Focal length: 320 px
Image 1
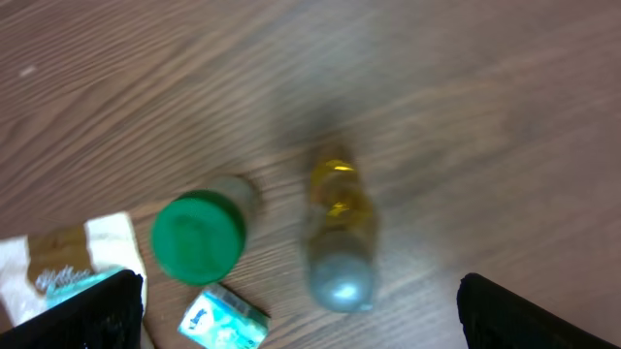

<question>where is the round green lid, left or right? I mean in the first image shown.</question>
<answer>left</answer>
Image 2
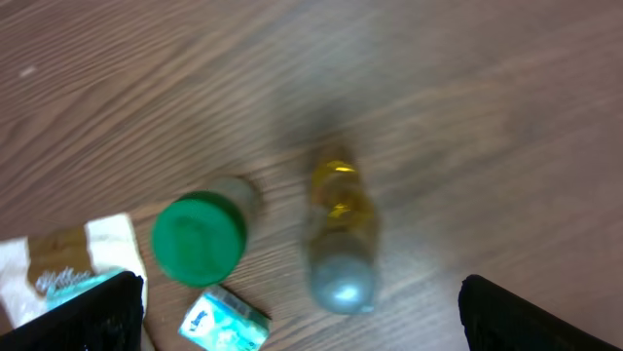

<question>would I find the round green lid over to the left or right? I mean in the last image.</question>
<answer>left</answer>
